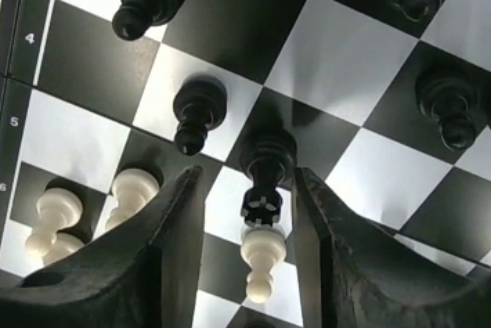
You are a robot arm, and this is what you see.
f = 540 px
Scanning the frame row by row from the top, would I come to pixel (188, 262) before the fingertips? No.
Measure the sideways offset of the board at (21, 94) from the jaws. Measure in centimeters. 7.0 cm to the left, roughly.
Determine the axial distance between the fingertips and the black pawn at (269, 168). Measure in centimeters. 0.9 cm forward.
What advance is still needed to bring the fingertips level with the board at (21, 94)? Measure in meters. It's 0.033 m.
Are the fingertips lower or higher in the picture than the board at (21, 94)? In the picture, the fingertips appear lower than the board at (21, 94).
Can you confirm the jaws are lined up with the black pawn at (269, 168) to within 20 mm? yes
